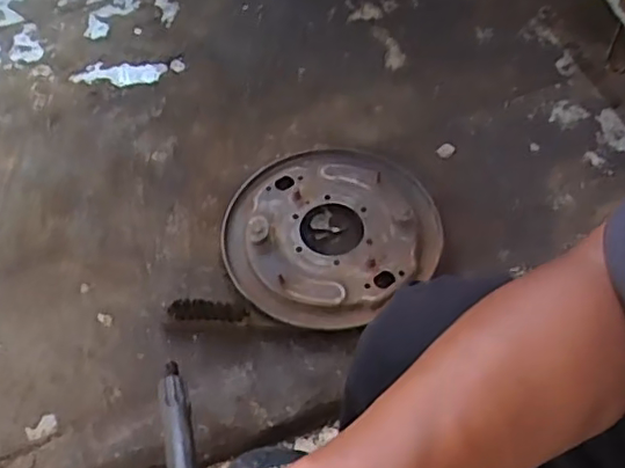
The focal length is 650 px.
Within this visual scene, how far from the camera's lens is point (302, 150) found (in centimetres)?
98.9

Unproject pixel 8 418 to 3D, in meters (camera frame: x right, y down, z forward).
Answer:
(-0.379, 0.231, 0.821)

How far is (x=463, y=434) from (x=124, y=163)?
81.4 centimetres

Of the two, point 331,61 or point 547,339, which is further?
point 331,61

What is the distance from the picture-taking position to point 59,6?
3.924 feet

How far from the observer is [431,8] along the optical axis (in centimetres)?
113.0

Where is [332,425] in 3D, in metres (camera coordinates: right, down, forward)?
(0.025, 0.241, 0.814)

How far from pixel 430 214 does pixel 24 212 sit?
1.976 ft

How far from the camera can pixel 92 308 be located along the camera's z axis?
0.89 meters

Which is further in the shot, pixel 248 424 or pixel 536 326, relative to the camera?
pixel 248 424

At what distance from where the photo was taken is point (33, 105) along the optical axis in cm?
108.4

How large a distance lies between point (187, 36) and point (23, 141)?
1.077ft

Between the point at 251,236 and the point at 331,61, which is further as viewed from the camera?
the point at 331,61

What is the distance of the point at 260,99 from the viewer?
1.06 m

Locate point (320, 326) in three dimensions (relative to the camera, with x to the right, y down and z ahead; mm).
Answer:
(10, 118, 830)

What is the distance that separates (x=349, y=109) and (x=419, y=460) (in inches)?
31.84

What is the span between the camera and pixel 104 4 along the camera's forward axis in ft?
3.90

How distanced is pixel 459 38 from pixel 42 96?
0.70 m

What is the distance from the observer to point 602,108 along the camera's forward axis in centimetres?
101.5

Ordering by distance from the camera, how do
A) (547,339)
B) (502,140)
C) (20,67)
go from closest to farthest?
(547,339)
(502,140)
(20,67)

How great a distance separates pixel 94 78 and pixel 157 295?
0.44 metres

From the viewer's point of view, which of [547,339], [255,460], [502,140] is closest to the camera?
[547,339]

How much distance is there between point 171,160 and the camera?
100.7cm
